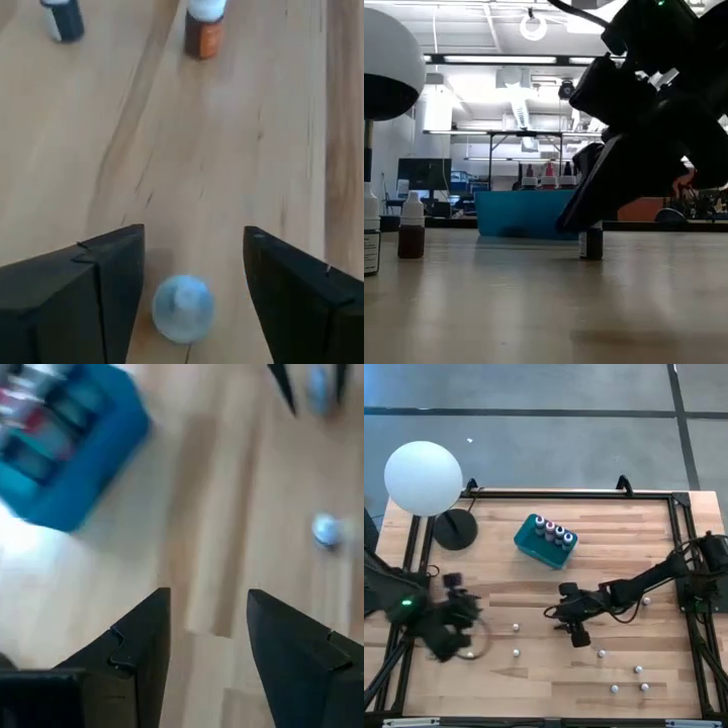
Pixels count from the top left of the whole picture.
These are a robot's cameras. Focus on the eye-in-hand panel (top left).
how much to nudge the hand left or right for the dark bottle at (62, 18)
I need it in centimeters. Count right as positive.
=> -6.6
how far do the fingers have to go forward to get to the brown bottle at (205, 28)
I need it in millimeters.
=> 83
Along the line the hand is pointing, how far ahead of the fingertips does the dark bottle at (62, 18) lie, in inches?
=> 3.7
